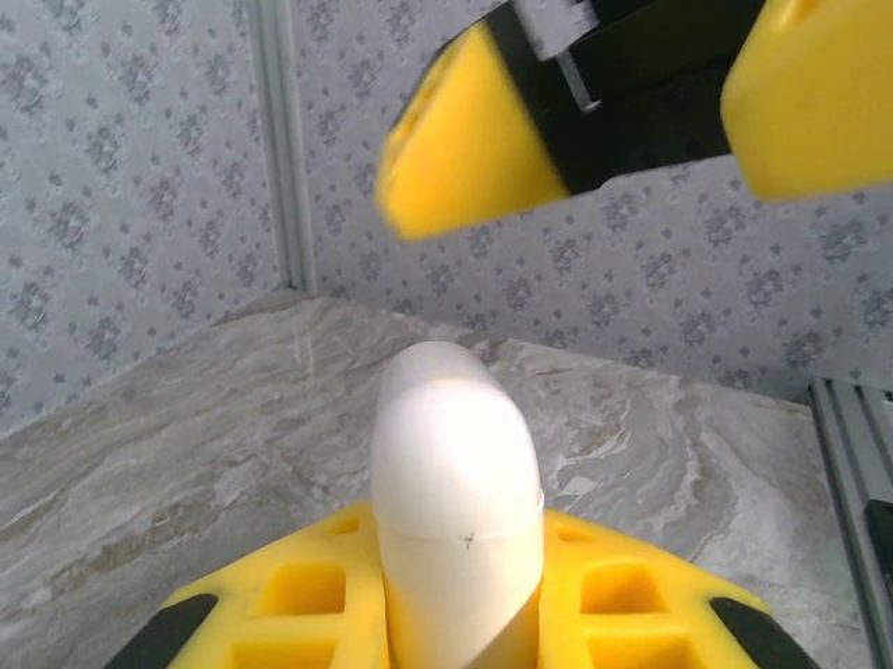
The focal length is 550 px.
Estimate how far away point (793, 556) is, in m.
0.409
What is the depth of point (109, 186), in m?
0.577
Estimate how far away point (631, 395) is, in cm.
59.6
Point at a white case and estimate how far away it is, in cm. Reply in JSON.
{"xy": [454, 474], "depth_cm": 6.1}
